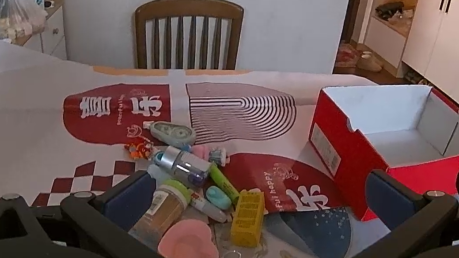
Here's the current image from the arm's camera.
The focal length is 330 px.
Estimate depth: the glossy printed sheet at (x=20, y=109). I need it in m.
Its depth is about 0.517 m.
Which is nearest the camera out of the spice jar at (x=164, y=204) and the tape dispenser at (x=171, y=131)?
the spice jar
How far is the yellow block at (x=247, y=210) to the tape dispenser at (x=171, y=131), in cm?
They're about 21.1 cm apart.
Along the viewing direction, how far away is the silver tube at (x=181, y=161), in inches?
About 17.0 in.
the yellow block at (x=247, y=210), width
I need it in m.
I'd estimate 0.036 m.
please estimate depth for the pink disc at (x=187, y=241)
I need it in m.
I'd estimate 0.354 m.
